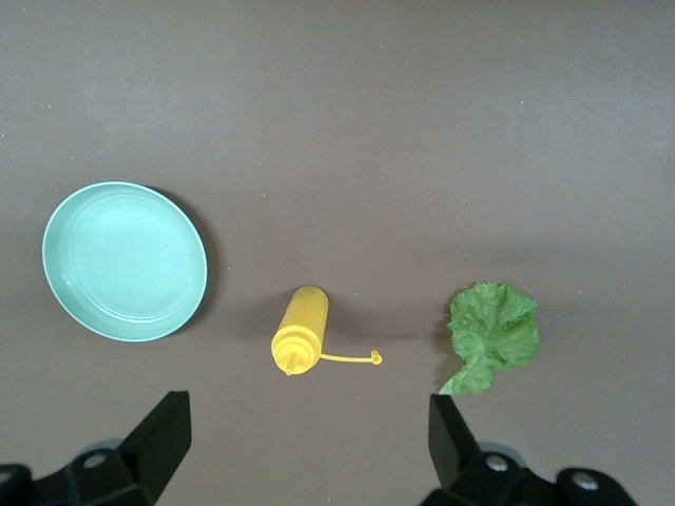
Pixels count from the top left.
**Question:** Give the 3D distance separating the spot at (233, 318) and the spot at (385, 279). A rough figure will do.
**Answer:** 20 centimeters

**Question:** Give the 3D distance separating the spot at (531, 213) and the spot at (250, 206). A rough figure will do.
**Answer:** 34 centimeters

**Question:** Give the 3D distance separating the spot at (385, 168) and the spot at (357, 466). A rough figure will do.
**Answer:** 41 centimeters

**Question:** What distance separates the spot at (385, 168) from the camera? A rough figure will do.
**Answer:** 48 centimeters

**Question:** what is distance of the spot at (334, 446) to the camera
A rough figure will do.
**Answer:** 57 centimeters

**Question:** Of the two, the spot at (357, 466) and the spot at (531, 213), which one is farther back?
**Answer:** The spot at (357, 466)

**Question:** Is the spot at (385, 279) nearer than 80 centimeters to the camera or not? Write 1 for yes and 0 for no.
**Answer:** 1

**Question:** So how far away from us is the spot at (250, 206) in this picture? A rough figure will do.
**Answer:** 49 centimeters

